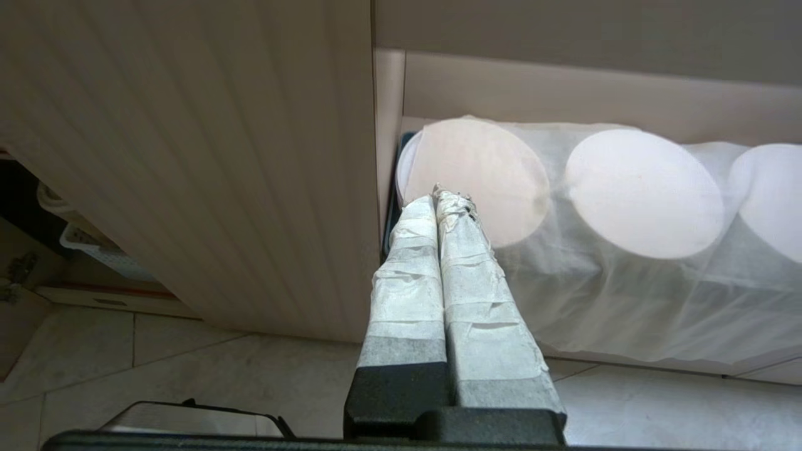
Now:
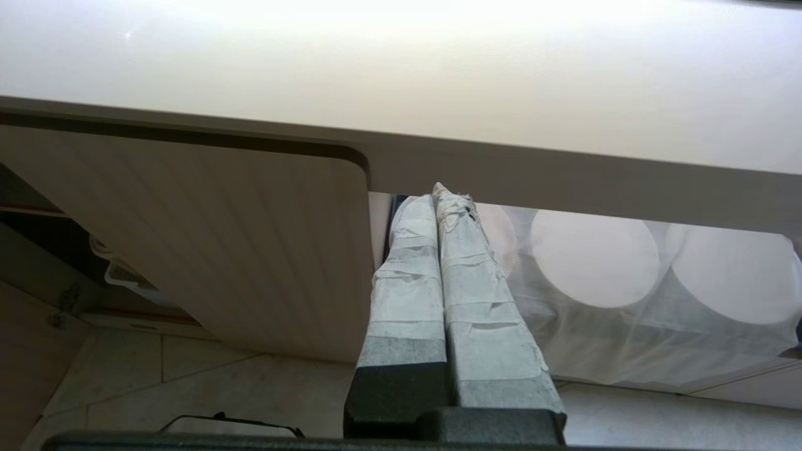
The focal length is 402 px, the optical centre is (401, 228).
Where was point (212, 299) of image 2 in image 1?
[179, 255]
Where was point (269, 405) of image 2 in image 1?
[255, 392]
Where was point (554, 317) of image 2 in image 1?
[598, 272]
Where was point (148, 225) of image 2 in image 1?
[71, 126]
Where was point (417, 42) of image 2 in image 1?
out of view
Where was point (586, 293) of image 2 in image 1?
[639, 241]
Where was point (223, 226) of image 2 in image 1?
[170, 120]
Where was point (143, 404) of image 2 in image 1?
[110, 392]
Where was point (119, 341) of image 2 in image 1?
[86, 321]
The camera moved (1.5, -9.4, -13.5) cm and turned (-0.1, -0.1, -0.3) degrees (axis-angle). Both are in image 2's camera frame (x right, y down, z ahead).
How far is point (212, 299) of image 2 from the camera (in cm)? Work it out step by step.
Match in image 1: (179, 255)
Lens distortion: small
Corrected for the turn = (179, 255) rotated by (0.1, 0.1, 0.3) degrees = (180, 253)
Shift in y = 253 - 299 = -46 px
Pixels from centre = 253 - 228 = 25 px
Depth = (focal length * move down - pixels from centre * move ahead) / shift = (402 * (-9.4) - 25 * (-13.5)) / (-46) = (-3778.8 - (-337.5)) / (-46) = -3441.3 / (-46) = 74.8 cm
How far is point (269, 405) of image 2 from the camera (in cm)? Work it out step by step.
Match in image 1: (255, 392)
Lens distortion: small
Corrected for the turn = (255, 392) rotated by (0.1, 0.1, 0.3) degrees = (255, 390)
Shift in y = 390 - 405 = -15 px
Pixels from centre = 390 - 228 = 162 px
Depth = (focal length * move down - pixels from centre * move ahead) / shift = (402 * (-9.4) - 162 * (-13.5)) / (-15) = (-3778.8 - (-2187)) / (-15) = -1591.8 / (-15) = 106.1 cm
